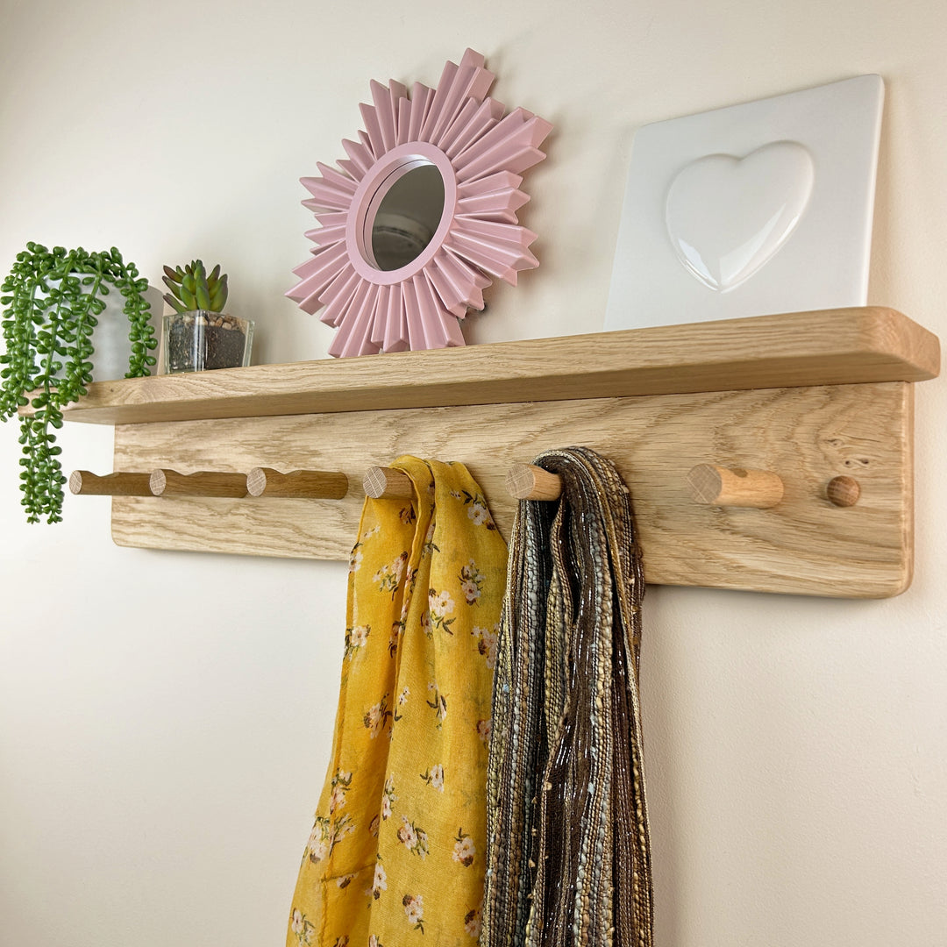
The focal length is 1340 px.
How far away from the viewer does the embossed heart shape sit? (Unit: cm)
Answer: I'd estimate 91.6 centimeters.
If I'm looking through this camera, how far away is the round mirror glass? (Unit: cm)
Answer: The camera is 109.3 centimeters from the round mirror glass.
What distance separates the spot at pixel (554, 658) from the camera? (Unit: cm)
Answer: I'd say 91.1 centimeters.
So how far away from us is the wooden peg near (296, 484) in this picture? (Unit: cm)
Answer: Maybe 105.6 centimeters.
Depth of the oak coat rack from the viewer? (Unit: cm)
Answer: 99.5 centimeters, roughly.
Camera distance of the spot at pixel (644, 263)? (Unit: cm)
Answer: Maybe 95.1 centimeters.
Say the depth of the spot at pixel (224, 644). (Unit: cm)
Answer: 124.6 centimeters from the camera.
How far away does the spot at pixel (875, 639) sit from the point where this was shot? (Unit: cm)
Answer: 87.2 centimeters from the camera.
